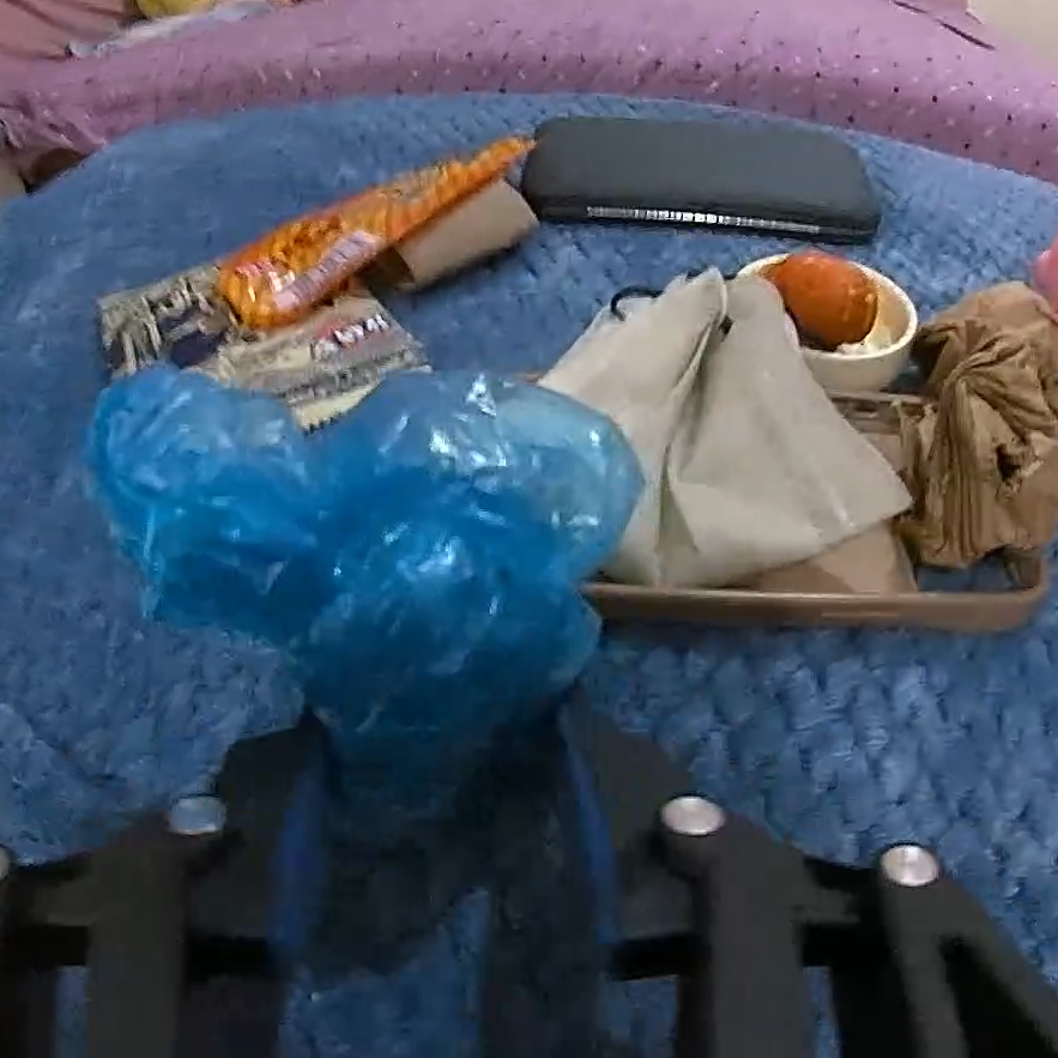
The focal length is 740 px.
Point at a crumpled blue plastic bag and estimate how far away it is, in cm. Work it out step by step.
Pixel: (368, 526)
Endpoints: (92, 488), (598, 636)
Apparent size = sqrt((598 - 92)^2 + (636 - 488)^2) = 527 px
True size: about 7.3 cm
Distance = focal length * true size / apparent size = 740 * 7.3 / 527 = 10.3 cm
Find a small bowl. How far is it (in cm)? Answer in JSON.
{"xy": [883, 340], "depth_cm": 18.6}
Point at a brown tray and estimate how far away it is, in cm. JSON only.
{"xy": [823, 604], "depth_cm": 13.3}
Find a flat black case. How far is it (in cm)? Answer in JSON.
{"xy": [703, 185], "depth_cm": 27.2}
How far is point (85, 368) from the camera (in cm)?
24.5
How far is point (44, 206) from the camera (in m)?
0.384
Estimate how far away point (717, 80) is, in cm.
74.9
